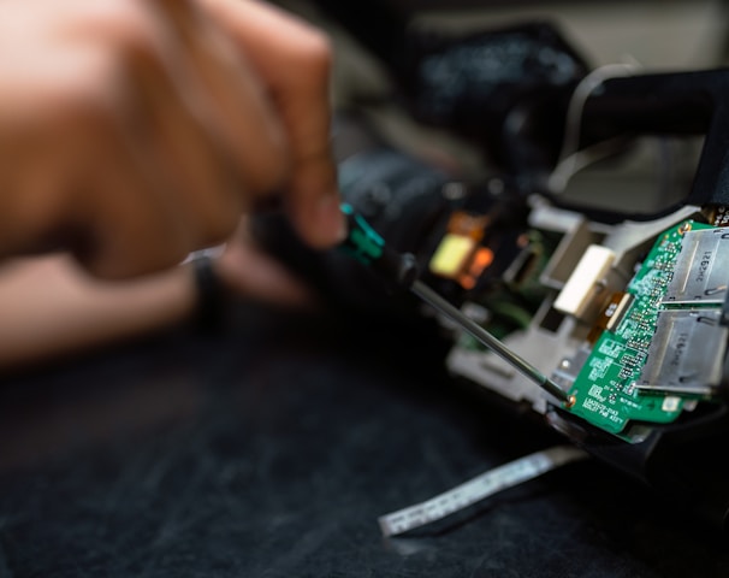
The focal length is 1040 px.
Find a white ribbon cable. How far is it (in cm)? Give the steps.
Position in the image: (479, 489)
Edge pixels: (380, 528), (582, 450)
Size in the image = √((582 − 380)² + (528 − 450)²) = 217 px
True size ≈ 7.2 cm
Depth = focal length × true size / size in the image = 1040 × 7.2 / 217 = 34.5 cm
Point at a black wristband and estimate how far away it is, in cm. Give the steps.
Position in the image: (208, 296)
Edge pixels: (203, 254), (211, 332)
Size in the image = √((211 − 203)² + (332 − 254)²) = 78 px
True size ≈ 3.8 cm
Depth = focal length × true size / size in the image = 1040 × 3.8 / 78 = 50.7 cm
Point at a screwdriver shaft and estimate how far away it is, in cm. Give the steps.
Position in the image: (490, 341)
Edge pixels: (413, 283), (573, 403)
Size in the image = √((573 − 413)² + (403 − 283)²) = 200 px
True size ≈ 6.3 cm
Depth = focal length × true size / size in the image = 1040 × 6.3 / 200 = 32.8 cm
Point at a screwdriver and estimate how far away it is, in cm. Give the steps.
Position in the image: (408, 278)
Edge pixels: (343, 211), (572, 406)
Size in the image = √((572 − 343)² + (406 − 211)²) = 301 px
True size ≈ 9.7 cm
Depth = focal length × true size / size in the image = 1040 × 9.7 / 301 = 33.5 cm
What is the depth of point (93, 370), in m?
0.47
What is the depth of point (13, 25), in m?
0.27
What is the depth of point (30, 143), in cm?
26.2
